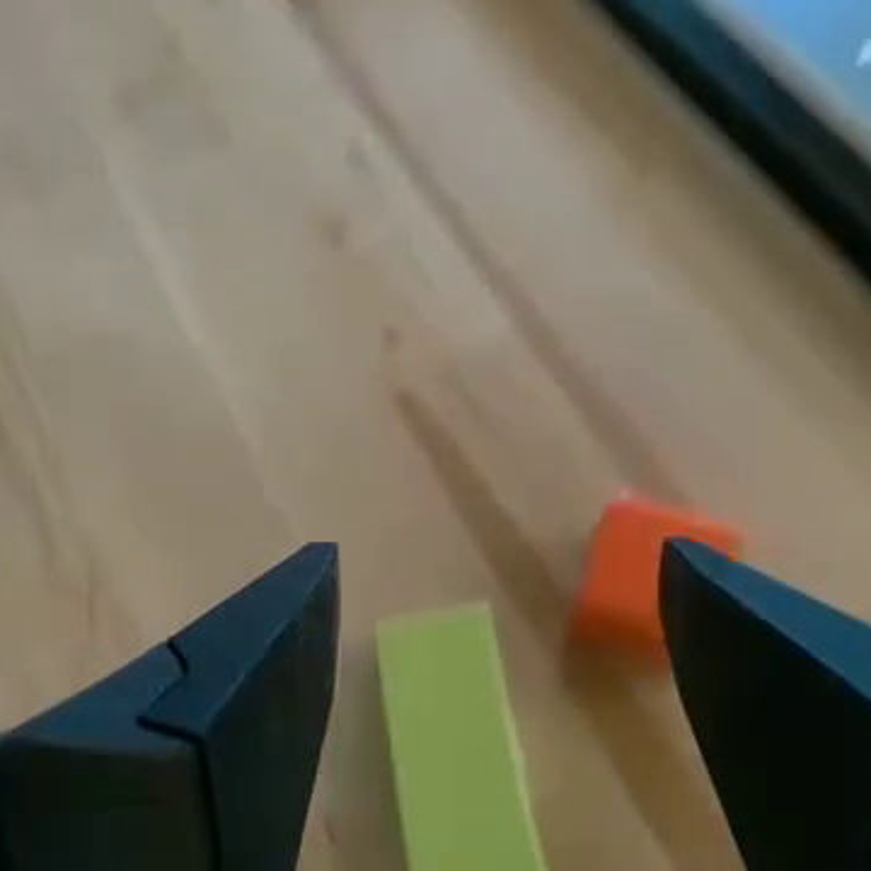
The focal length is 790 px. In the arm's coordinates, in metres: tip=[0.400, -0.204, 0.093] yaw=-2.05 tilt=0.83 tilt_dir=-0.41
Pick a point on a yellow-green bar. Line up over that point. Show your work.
Yellow-green bar: pixel (463, 802)
Where the gripper would land: (508, 682)
Offset right in the image ≈ -0.011 m
Offset up in the image ≈ -0.026 m
Image right, in the arm's axes = (cos(yaw), sin(yaw)) = (cos(-2.05), sin(-2.05)) = (-0.461, -0.887)
Image up, in the arm's axes = (-sin(yaw), cos(yaw)) = (0.887, -0.461)
Move = offset right * image right + offset up * image up = -0.011 * (-0.461, -0.887) + (-0.026) * (0.887, -0.461) = (-0.018, 0.022) m
New position = tip + move = (0.400, -0.204) + (-0.018, 0.022) = (0.382, -0.182) m
Distance to move = sqrt((-0.018)^2 + 0.022^2) = 0.028 m
Lined up before moving (within 0.02 m)? 0.028 >= 0.02, so no
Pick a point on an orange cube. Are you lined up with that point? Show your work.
Orange cube: pixel (620, 591)
Where the gripper would land: (508, 682)
Offset right in the image ≈ 0.025 m
Offset up in the image ≈ 0.016 m
Image right, in the arm's axes = (cos(yaw), sin(yaw)) = (cos(-2.05), sin(-2.05)) = (-0.461, -0.887)
Image up, in the arm's axes = (-sin(yaw), cos(yaw)) = (0.887, -0.461)
Move = offset right * image right + offset up * image up = 0.025 * (-0.461, -0.887) + 0.016 * (0.887, -0.461) = (0.003, -0.030) m
New position = tip + move = (0.400, -0.204) + (0.003, -0.030) = (0.403, -0.234) m
Distance to move = sqrt(0.003^2 + (-0.030)^2) = 0.030 m
Lined up (within 0.02 m)? 0.030 >= 0.02, so no
